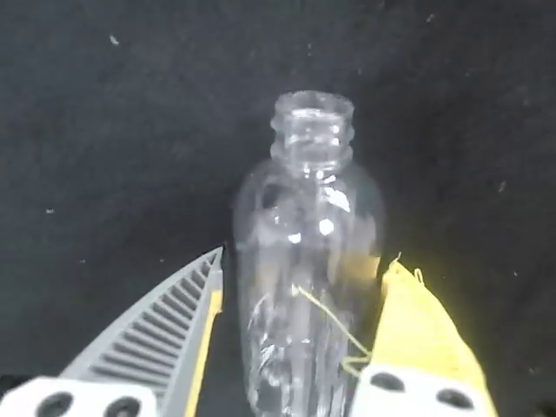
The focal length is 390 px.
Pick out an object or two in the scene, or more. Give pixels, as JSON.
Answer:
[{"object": "uncapped bottle", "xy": [310, 186]}]

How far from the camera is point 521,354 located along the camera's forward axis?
174 mm

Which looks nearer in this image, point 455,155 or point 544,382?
point 455,155

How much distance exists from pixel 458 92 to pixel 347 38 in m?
0.035

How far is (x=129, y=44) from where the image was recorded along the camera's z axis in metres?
0.099

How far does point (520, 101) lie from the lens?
4.36 inches

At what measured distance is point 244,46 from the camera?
0.100 meters

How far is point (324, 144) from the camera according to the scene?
0.104 meters

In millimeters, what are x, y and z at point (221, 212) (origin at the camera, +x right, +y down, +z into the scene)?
(-15, 3, 127)

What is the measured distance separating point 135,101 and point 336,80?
0.178 ft

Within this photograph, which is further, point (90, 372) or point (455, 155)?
point (455, 155)

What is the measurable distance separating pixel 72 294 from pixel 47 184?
0.150 ft

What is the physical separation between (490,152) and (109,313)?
5.58 inches

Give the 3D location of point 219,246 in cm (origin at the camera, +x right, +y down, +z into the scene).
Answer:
(-1.6, 1.5, 13.4)

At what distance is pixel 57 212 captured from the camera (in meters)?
0.125

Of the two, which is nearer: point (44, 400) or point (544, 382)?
point (44, 400)

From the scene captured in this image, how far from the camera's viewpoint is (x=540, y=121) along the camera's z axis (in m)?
0.114

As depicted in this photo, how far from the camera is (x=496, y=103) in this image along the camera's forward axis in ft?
0.364
